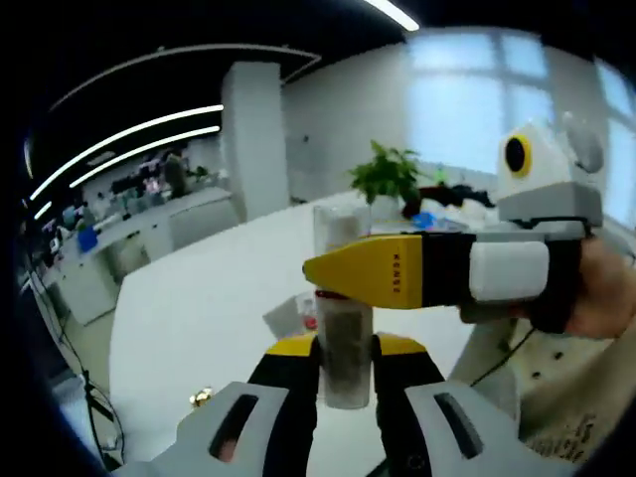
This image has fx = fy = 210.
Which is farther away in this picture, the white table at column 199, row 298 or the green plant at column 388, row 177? the green plant
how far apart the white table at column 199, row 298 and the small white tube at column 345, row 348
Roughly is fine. 0.7 m
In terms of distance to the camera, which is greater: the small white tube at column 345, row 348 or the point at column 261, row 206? the point at column 261, row 206
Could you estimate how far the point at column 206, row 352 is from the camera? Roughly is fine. 0.4 m
